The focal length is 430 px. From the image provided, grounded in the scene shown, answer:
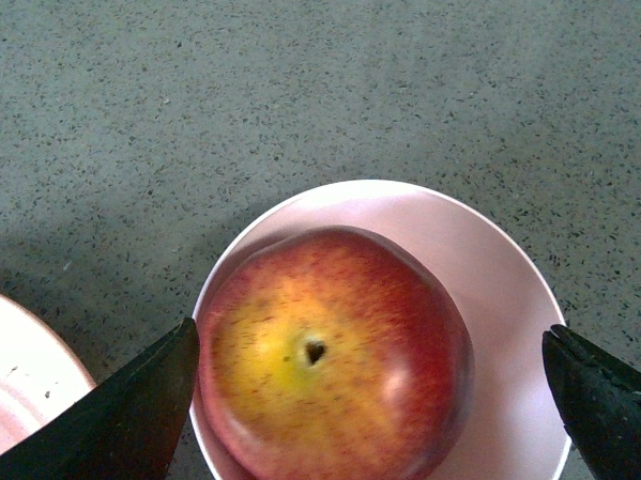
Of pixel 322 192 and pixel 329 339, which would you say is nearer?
pixel 329 339

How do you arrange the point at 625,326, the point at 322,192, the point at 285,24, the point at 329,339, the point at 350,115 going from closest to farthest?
the point at 329,339, the point at 322,192, the point at 625,326, the point at 350,115, the point at 285,24

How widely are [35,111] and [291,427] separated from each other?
22.3 centimetres

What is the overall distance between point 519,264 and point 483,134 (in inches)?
4.37

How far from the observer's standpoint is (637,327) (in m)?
0.178

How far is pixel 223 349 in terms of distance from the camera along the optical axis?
10.4cm

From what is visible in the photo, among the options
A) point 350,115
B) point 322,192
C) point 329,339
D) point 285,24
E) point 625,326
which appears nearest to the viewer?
point 329,339

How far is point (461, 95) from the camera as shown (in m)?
0.237

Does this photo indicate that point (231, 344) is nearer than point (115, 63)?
Yes

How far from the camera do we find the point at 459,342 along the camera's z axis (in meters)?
0.102

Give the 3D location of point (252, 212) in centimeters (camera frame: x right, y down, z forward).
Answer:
(-3.2, -1.3, 20.1)

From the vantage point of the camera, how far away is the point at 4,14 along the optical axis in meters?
0.262

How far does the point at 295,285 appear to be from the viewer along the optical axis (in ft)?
0.337

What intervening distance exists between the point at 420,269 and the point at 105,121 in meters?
0.192

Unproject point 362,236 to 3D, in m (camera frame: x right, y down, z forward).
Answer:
(0.011, -0.001, 0.112)

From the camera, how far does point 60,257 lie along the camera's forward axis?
186 millimetres

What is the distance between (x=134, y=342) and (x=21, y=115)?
5.72 inches

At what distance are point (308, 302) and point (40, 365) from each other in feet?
0.367

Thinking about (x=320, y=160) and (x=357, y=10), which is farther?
(x=357, y=10)

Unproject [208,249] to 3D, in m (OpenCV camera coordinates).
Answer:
(-0.050, 0.004, 0.190)

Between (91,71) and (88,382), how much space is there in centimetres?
18.4

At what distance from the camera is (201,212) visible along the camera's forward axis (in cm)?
19.9

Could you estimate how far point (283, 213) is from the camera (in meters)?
0.143
